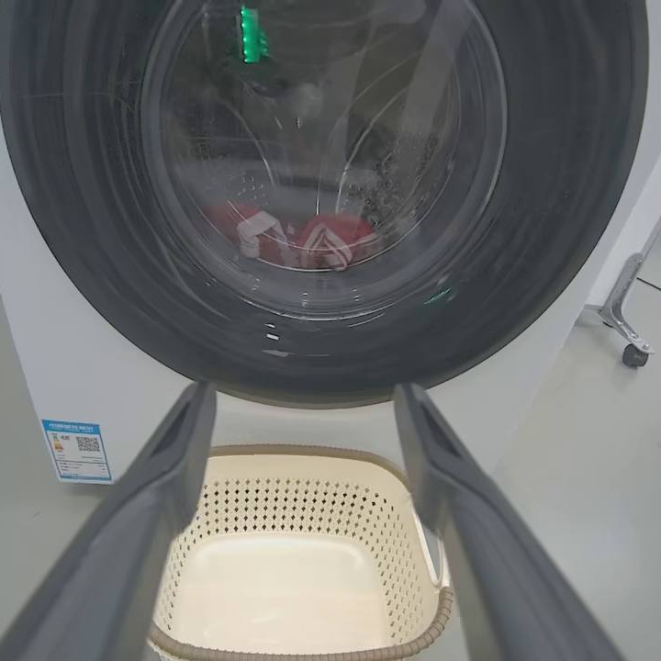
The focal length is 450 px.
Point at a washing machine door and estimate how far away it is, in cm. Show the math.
Location: (571, 184)
Endpoints: (27, 203), (616, 203)
Apparent size = 616 - 27 = 589 px
Actual size ~ 45.4 cm
Depth = focal length * actual size / apparent size = 450 * 45.4 / 589 = 34.7 cm
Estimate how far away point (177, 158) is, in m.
0.391
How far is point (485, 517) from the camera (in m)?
0.067
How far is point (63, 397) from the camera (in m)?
0.488
